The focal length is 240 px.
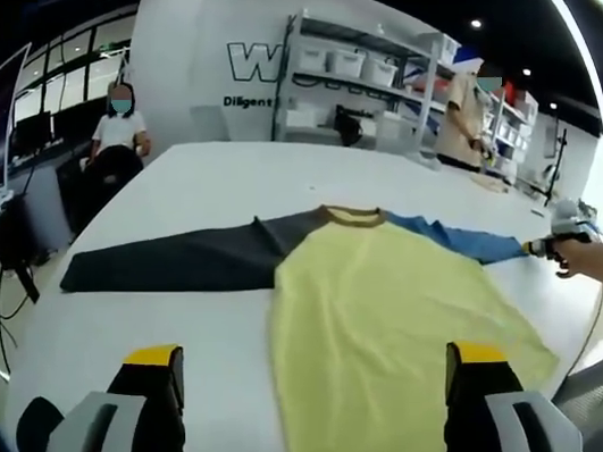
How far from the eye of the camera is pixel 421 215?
1.647ft

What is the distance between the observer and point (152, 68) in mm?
1687

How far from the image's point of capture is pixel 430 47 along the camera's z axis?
6.310 feet

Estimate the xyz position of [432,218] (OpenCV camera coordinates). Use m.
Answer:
(0.297, -0.020, 0.495)

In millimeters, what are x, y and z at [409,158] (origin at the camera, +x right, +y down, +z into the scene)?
(576, -374, 1178)

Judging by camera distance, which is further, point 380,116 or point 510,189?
point 380,116

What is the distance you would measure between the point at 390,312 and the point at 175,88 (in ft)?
8.794

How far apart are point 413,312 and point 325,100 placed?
2746 mm

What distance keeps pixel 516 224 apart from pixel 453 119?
98.2cm

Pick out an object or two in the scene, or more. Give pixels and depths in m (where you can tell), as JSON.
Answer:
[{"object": "dark grey sleeve", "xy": [165, 260], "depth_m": 0.276}, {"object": "white table", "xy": [222, 173], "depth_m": 0.598}, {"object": "blue sleeve", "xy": [454, 237], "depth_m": 0.421}, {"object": "person", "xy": [119, 127]}, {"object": "brown collar", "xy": [352, 215], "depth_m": 0.433}]

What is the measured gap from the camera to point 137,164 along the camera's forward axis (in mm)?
1405

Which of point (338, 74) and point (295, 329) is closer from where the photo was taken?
point (295, 329)

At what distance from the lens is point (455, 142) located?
1.288 meters

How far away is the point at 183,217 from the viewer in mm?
381

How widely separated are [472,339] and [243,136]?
8.778ft

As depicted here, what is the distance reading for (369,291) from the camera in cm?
27.2

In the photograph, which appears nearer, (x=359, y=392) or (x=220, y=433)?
(x=220, y=433)

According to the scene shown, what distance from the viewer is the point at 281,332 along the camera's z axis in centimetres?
20.8
